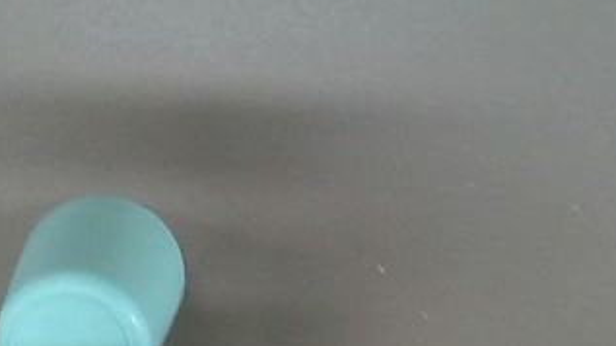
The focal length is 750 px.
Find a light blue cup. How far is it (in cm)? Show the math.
Location: (96, 294)
Opposite edges: (15, 275), (164, 335)
Apparent size = sqrt((164 - 15)**2 + (335 - 275)**2) = 161 px
Real size ~ 5.9 cm
Distance from the camera = focal length * real size / apparent size = 750 * 5.9 / 161 = 27.5 cm
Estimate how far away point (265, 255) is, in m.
0.343
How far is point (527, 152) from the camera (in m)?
0.328
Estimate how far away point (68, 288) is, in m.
0.261
